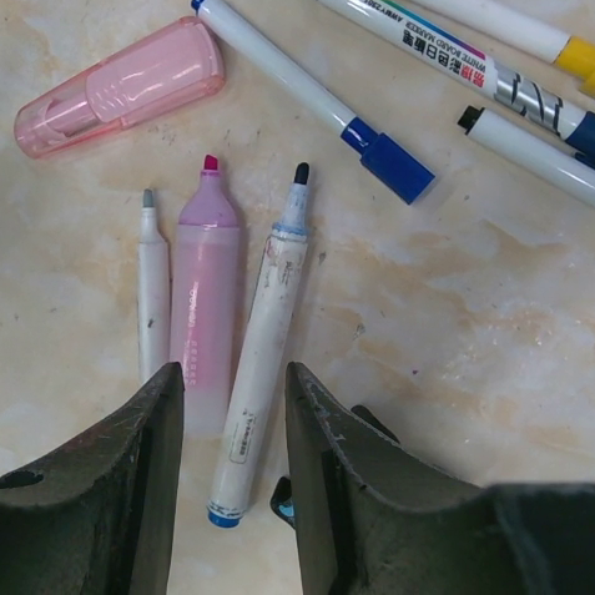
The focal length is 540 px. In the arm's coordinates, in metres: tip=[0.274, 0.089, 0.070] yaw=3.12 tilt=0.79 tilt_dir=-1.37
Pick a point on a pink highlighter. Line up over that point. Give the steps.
Pink highlighter: pixel (162, 74)
Where the gripper would land: (266, 343)
Offset right in the image ~ -0.037 m
Offset up in the image ~ 0.094 m
Image right, in the arm's axes = (cos(yaw), sin(yaw)) = (cos(3.12), sin(3.12)) = (-1.000, 0.022)
Image up, in the arm's axes = (-sin(yaw), cos(yaw)) = (-0.022, -1.000)
Move = offset right * image right + offset up * image up = -0.037 * (-1.000, 0.022) + 0.094 * (-0.022, -1.000) = (0.035, -0.095) m
Target = tip + move = (0.274, 0.089) + (0.035, -0.095) = (0.309, -0.006) m
Distance to move = sqrt(0.035**2 + (-0.095)**2) = 0.101 m
Already lined up (within 0.02 m)? 0.101 >= 0.02, so no
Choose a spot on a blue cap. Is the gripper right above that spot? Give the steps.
Blue cap: pixel (387, 159)
Where the gripper would land: (266, 343)
Offset right in the image ~ 0.041 m
Offset up in the image ~ 0.063 m
Image right, in the arm's axes = (cos(yaw), sin(yaw)) = (cos(3.12), sin(3.12)) = (-1.000, 0.022)
Image up, in the arm's axes = (-sin(yaw), cos(yaw)) = (-0.022, -1.000)
Move = offset right * image right + offset up * image up = 0.041 * (-1.000, 0.022) + 0.063 * (-0.022, -1.000) = (-0.042, -0.062) m
Target = tip + move = (0.274, 0.089) + (-0.042, -0.062) = (0.232, 0.027) m
Distance to move = sqrt((-0.042)**2 + (-0.062)**2) = 0.075 m
Lined up (within 0.02 m)? 0.075 >= 0.02, so no
